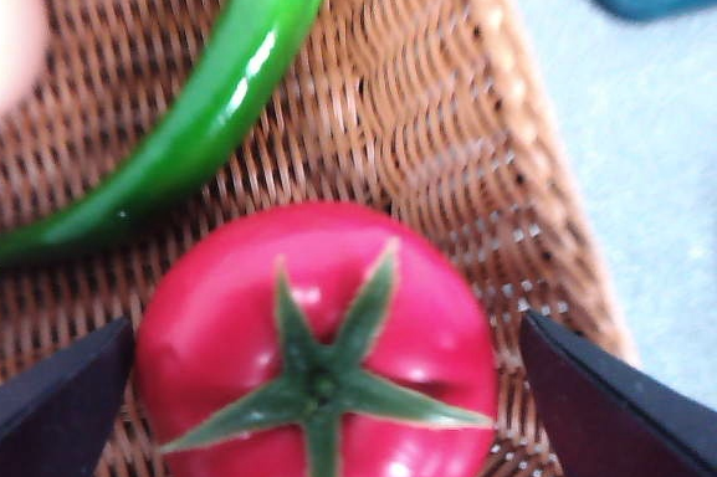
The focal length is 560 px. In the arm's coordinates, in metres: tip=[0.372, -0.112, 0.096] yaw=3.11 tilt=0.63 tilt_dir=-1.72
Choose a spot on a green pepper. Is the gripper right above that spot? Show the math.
Green pepper: at (220, 83)
Going straight down, the gripper lands at: (333, 329)
Offset right in the image ≈ -0.031 m
Offset up in the image ≈ 0.072 m
Image right, in the arm's axes = (cos(yaw), sin(yaw)) = (cos(3.11), sin(3.11)) = (-1.000, 0.032)
Image up, in the arm's axes = (-sin(yaw), cos(yaw)) = (-0.032, -1.000)
Move = offset right · image right + offset up · image up = -0.031 · (-1.000, 0.032) + 0.072 · (-0.032, -1.000) = (0.029, -0.073) m
Goal = tip + move = (0.372, -0.112) + (0.029, -0.073) = (0.401, -0.185) m
Distance to move = √(0.029² + (-0.073)²) = 0.079 m
Lined up (within 0.02 m)? 0.079 ≥ 0.02, so no
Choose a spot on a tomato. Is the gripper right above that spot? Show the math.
Tomato: at (319, 344)
Going straight down, the gripper lands at: (333, 329)
Offset right in the image ≈ -0.004 m
Offset up in the image ≈ -0.003 m
Image right, in the arm's axes = (cos(yaw), sin(yaw)) = (cos(3.11), sin(3.11)) = (-1.000, 0.032)
Image up, in the arm's axes = (-sin(yaw), cos(yaw)) = (-0.032, -1.000)
Move = offset right · image right + offset up · image up = -0.004 · (-1.000, 0.032) + (-0.003) · (-0.032, -1.000) = (0.004, 0.003) m
Goal = tip + move = (0.372, -0.112) + (0.004, 0.003) = (0.376, -0.109) m
Distance to move = √(0.004² + 0.003²) = 0.005 m
Lined up (within 0.02 m)? 0.005 < 0.02, so yes
